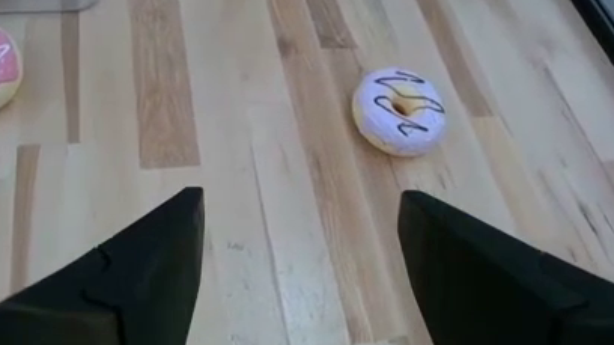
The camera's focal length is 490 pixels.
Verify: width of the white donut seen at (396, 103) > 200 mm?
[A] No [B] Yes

[A]

